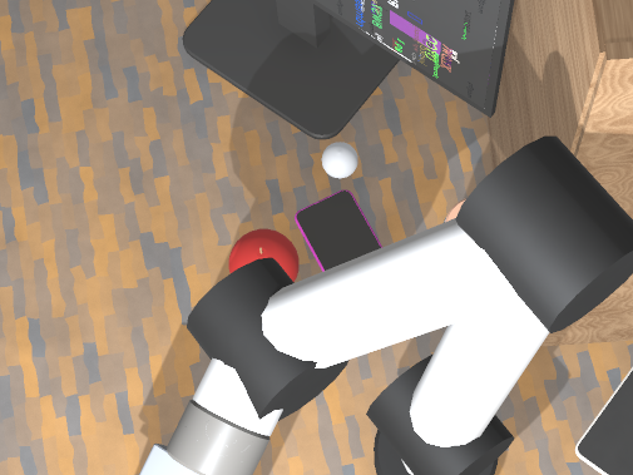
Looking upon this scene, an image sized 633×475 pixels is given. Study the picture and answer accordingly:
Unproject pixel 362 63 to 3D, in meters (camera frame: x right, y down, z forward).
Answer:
(0.053, -0.197, 1.559)

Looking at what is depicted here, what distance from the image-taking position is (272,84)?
155.3cm

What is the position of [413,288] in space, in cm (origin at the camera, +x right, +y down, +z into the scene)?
(7.1, 3.8, 100.6)

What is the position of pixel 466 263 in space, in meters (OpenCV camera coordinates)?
(0.107, 0.019, 0.974)

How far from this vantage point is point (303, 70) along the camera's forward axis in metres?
1.558

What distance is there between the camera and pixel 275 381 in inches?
43.06

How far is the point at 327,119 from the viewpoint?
5.033 feet

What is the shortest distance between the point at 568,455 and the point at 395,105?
436mm

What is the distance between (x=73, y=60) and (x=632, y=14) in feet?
2.815

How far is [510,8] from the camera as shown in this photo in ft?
3.955

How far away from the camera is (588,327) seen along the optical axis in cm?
138.5

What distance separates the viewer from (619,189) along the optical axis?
3.479ft

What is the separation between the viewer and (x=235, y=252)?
4.689 feet

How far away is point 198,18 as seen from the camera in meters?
1.589
